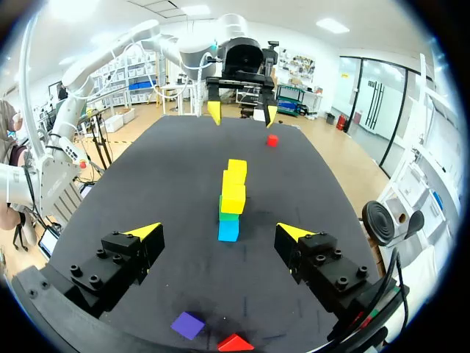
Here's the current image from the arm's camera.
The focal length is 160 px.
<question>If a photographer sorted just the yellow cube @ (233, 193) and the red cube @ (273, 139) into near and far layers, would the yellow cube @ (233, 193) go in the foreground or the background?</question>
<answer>The foreground.</answer>
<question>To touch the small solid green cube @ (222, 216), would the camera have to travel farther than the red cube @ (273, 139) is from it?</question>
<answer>No.</answer>
